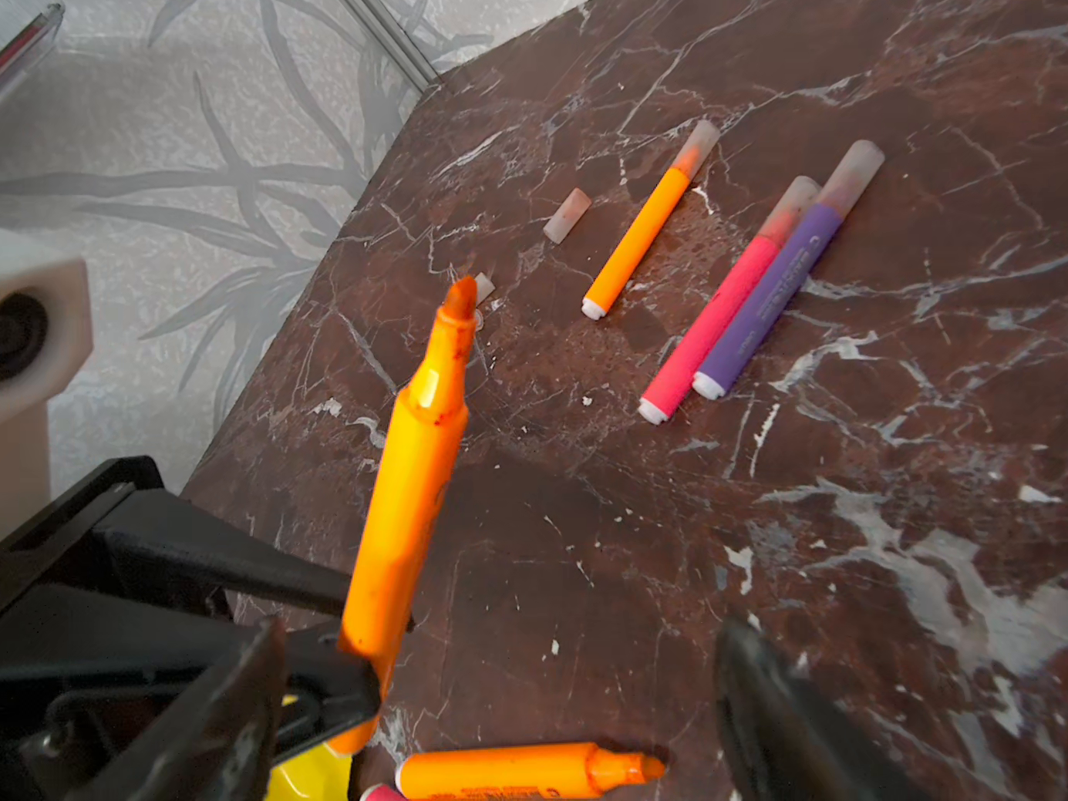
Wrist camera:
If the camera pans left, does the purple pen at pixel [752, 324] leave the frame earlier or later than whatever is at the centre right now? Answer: Earlier.
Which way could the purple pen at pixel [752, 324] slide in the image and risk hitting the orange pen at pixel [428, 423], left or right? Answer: Left.
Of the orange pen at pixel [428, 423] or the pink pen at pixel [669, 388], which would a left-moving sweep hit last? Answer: The orange pen.
